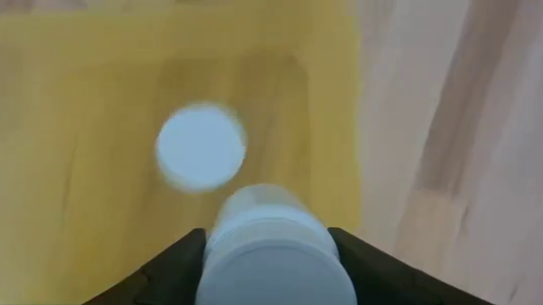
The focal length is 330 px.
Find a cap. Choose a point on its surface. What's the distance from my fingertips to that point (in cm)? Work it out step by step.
Where the fingertips would meet: pixel (268, 240), depth ≈ 10.9 cm
Cap: pixel (276, 294), depth ≈ 7.3 cm
Forward = object depth - fingertip depth = 7.3 - 10.9 = -3.6 cm
Right of the fingertips ≈ -0.2 cm
Down from the fingertips ≈ 0.6 cm
Distance = √(forward² + right² + down²) = √((-3.6)² + (-0.2)² + 0.6²) = 3.7 cm
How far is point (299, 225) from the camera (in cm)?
8.0
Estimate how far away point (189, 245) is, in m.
0.089
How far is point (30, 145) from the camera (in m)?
0.217
